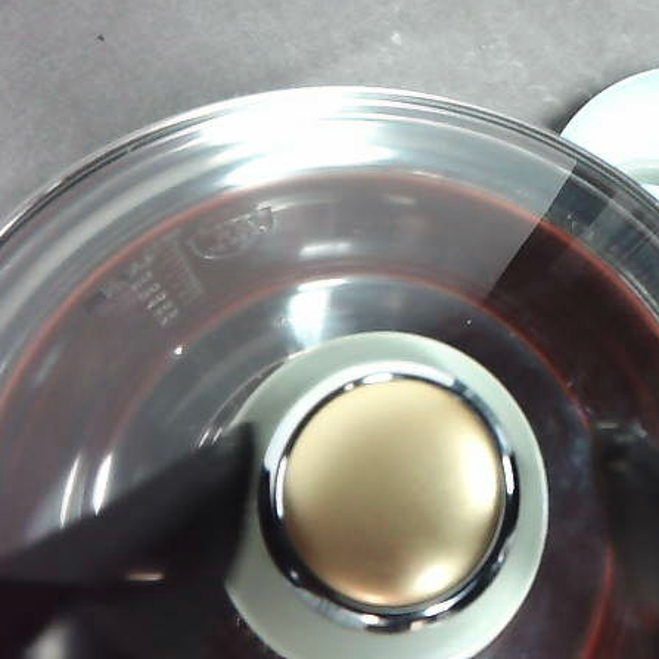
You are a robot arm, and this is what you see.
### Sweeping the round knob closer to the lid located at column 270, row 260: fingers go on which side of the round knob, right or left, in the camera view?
Right

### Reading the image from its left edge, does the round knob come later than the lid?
Yes

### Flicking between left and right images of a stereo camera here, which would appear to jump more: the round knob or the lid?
The round knob

